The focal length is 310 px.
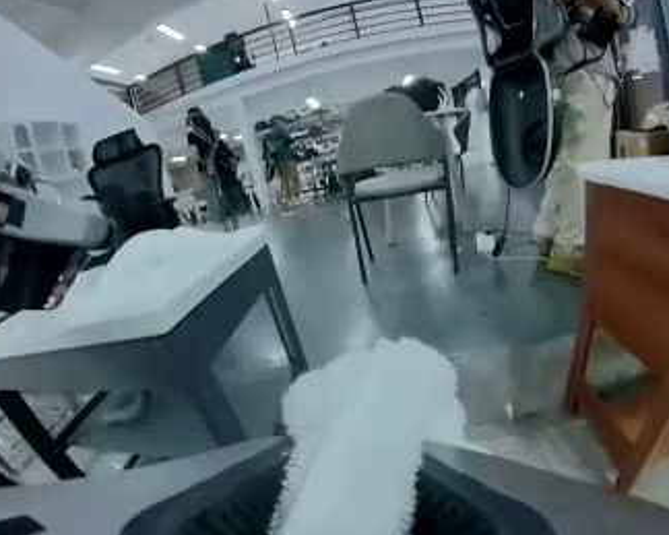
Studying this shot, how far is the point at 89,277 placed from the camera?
69.2 centimetres

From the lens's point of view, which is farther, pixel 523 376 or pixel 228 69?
pixel 228 69

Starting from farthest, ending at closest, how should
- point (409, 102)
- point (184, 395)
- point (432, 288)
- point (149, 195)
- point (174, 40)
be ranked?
point (174, 40)
point (149, 195)
point (432, 288)
point (409, 102)
point (184, 395)

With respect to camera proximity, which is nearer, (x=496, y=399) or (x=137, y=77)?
(x=496, y=399)

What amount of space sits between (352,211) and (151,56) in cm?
759.9

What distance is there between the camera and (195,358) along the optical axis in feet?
1.24

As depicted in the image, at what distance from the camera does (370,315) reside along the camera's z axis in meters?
1.20

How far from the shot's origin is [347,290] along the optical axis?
147.4cm

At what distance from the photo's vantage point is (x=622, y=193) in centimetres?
50.1

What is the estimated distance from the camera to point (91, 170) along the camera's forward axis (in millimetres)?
1701

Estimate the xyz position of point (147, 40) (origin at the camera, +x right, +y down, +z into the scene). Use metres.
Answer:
(-4.215, -5.169, 5.609)

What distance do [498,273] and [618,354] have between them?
0.58 m

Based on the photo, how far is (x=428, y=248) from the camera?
1.76m

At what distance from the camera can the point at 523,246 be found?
4.802 feet

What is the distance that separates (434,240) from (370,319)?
3.106 ft

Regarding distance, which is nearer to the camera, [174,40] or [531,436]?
[531,436]

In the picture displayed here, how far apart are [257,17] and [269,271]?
7393 mm

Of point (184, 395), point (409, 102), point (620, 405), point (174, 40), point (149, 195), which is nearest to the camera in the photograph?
point (184, 395)

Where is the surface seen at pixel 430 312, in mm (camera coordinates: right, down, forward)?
(355, 167, 1110)

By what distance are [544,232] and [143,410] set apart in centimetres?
158.4

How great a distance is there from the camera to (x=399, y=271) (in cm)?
154.1

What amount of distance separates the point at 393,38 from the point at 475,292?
20.187ft

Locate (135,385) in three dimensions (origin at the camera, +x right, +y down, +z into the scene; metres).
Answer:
(-0.267, 0.154, 0.359)
